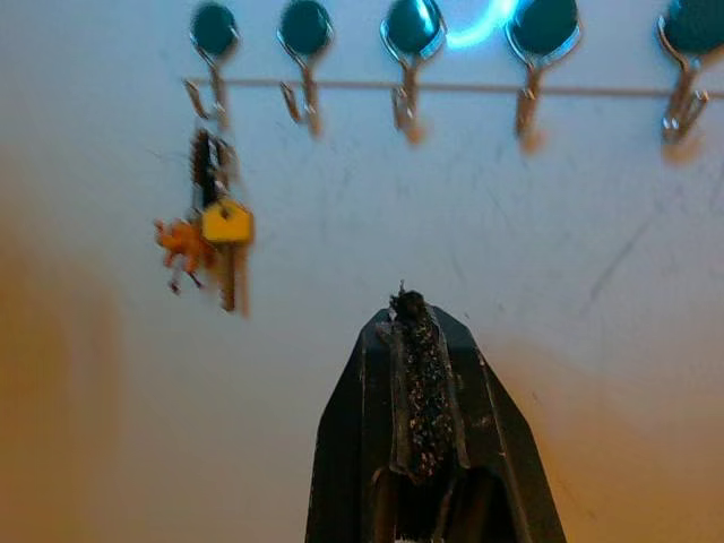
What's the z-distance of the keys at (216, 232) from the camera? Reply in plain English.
The estimated depth of the keys at (216, 232) from the camera is 0.185 metres.
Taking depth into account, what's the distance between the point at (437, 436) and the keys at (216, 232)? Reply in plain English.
From the point at (437, 436) to the keys at (216, 232) it is 0.140 metres.
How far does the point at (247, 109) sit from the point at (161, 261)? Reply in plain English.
In the real scene, the point at (161, 261) and the point at (247, 109) are separated by 0.078 metres, point to point.
